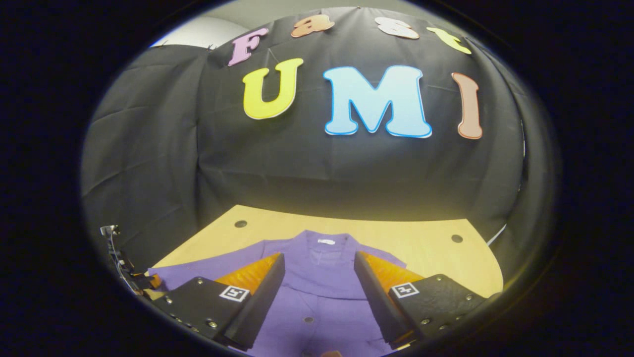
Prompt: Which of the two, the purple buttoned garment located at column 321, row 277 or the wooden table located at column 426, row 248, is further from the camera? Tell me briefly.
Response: Farther: the wooden table

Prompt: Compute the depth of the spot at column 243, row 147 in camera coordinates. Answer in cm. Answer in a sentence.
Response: I'd say 63.6cm.

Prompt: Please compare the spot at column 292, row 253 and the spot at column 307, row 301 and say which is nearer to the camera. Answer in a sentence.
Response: The spot at column 307, row 301 sits closer.

